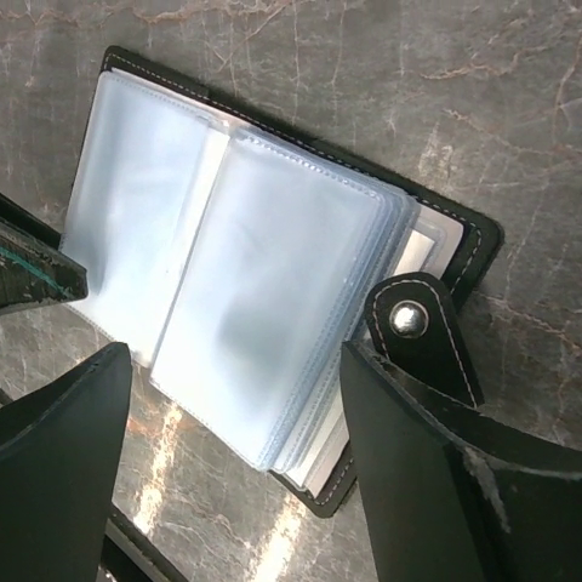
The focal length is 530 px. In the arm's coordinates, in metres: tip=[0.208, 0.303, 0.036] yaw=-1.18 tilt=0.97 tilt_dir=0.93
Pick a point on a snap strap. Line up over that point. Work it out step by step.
Snap strap: pixel (420, 334)
Spot straight below the gripper: (268, 344)
Offset right in the picture ≈ 0.049 m
Offset up in the picture ≈ 0.008 m
Picture right, in the arm's axes = (cos(yaw), sin(yaw)) = (cos(-1.18), sin(-1.18)) = (0.381, -0.925)
Picture up, in the arm's axes = (-sin(yaw), cos(yaw)) = (0.925, 0.381)
Move = offset right * picture right + offset up * picture up = 0.049 * (0.381, -0.925) + 0.008 * (0.925, 0.381) = (0.026, -0.042) m
Target = tip + move = (0.208, 0.303) + (0.026, -0.042) = (0.234, 0.261) m
Length of the move = sqrt(0.026^2 + (-0.042)^2) = 0.049 m
Lined up to begin with (within 0.02 m)? 0.049 >= 0.02, so no
